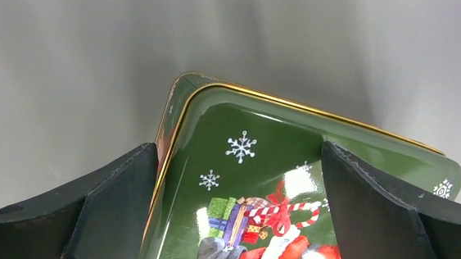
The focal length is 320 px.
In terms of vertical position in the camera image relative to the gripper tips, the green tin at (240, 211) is further down.
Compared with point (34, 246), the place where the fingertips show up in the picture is higher.
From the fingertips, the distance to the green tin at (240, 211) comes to 2.7 cm.
